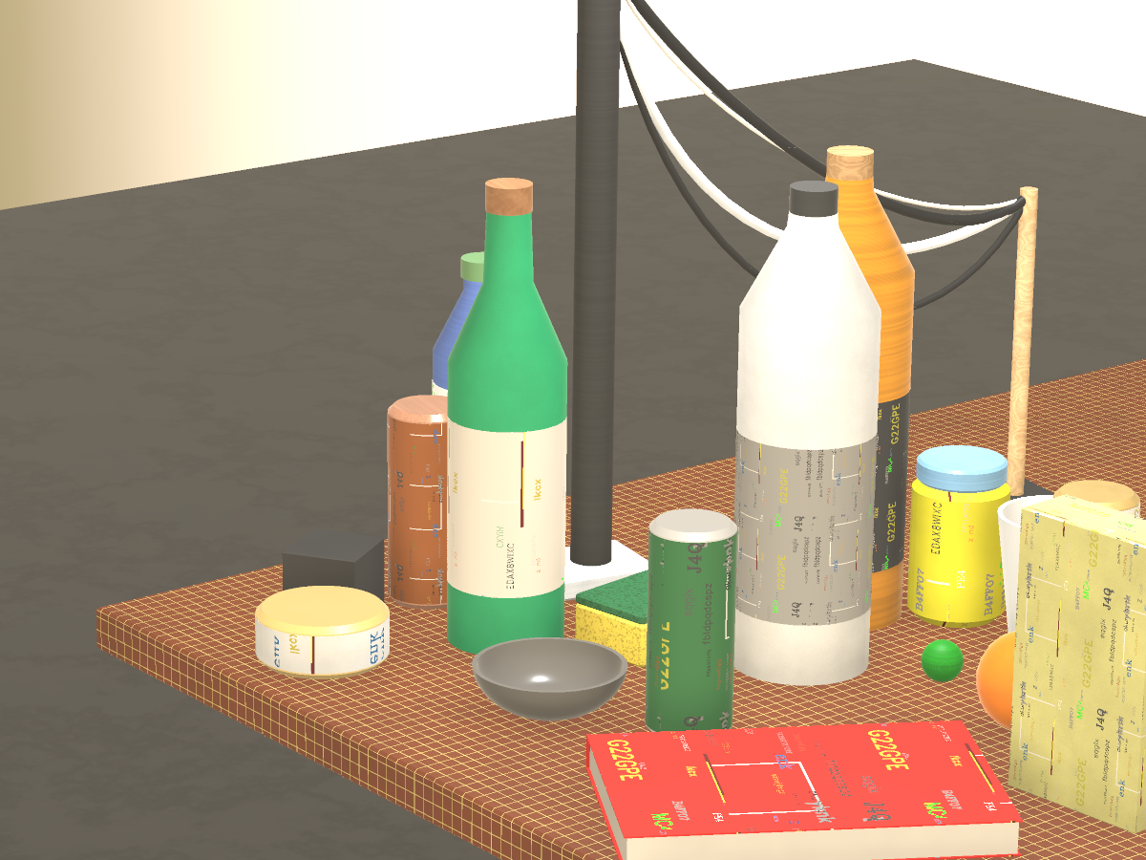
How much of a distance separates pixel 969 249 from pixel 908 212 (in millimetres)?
4516

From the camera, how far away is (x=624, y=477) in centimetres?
591.8

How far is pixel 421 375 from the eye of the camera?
6.41 metres

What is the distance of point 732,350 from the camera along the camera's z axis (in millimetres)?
6571

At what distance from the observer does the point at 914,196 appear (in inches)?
298.80

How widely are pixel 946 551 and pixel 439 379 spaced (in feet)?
1.18

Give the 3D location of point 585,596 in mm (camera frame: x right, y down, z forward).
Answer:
(8, 107, 2557)

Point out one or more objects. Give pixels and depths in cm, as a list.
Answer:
- can [322, 632]: 249.7 cm
- bottle [506, 445]: 250.9 cm

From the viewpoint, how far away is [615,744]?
2.35 m

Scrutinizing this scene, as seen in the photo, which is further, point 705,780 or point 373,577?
point 373,577

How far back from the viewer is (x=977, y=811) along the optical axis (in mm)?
2262

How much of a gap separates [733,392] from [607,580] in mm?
3691

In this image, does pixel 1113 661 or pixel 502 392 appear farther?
pixel 502 392

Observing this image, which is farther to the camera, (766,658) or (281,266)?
(281,266)

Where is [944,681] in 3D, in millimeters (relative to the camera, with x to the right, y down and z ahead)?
(234, 158, 2514)

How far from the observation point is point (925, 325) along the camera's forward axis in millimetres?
6730

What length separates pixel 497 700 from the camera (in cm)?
243.3

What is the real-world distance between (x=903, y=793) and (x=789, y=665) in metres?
0.23
